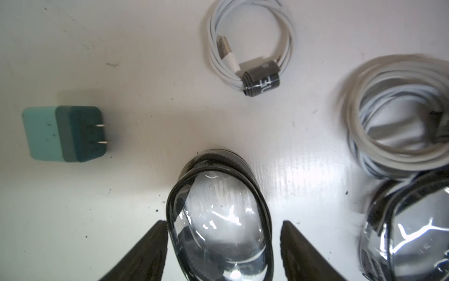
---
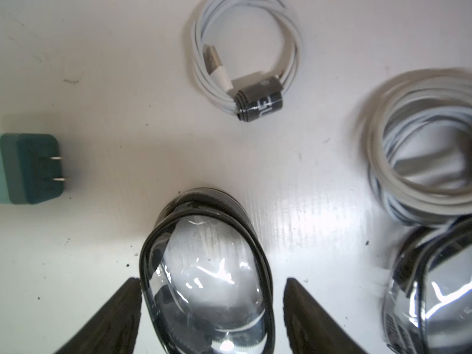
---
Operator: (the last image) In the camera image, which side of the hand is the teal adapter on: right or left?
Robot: left
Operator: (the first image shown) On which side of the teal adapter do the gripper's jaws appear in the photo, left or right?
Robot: right
